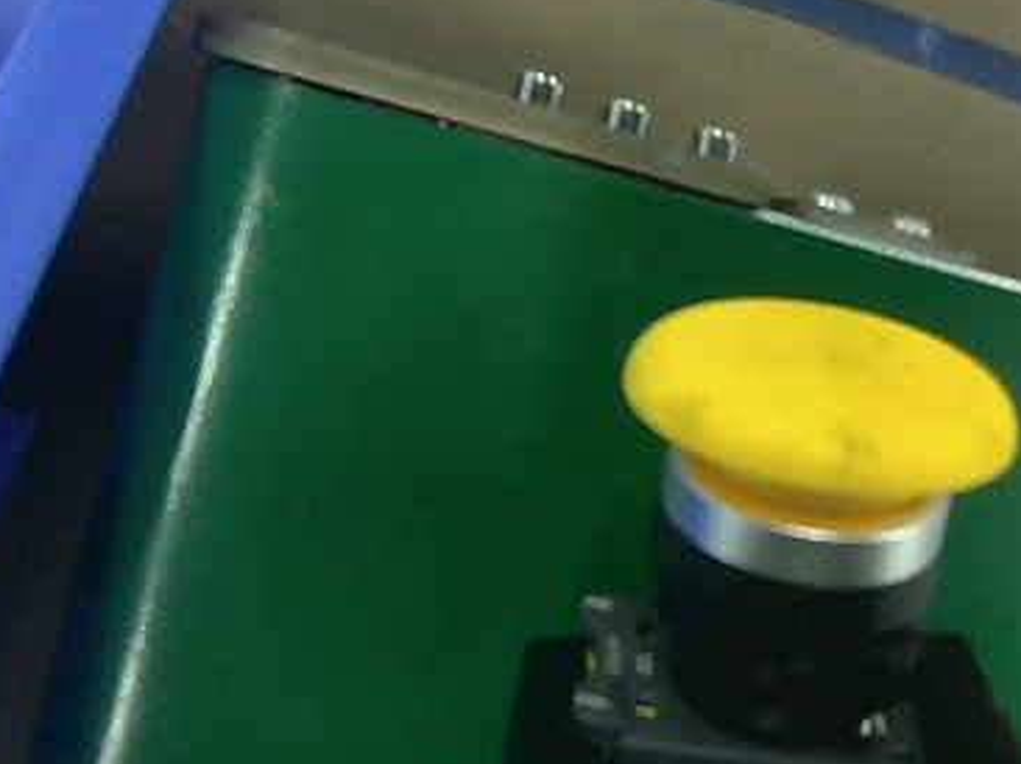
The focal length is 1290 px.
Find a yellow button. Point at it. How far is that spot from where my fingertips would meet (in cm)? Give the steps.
Where the fingertips would meet: at (743, 719), depth ~ 16.0 cm
Yellow button: at (824, 411), depth ~ 14.0 cm
Forward = object depth - fingertip depth = 14.0 - 16.0 = -2.0 cm
Right of the fingertips ~ 0.7 cm
Down from the fingertips ~ -4.1 cm
Total distance = sqrt(forward**2 + right**2 + down**2) = sqrt((-2.0)**2 + 0.7**2 + (-4.1)**2) = 4.6 cm
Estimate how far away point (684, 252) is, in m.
0.186
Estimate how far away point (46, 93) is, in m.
0.142
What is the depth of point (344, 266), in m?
0.172
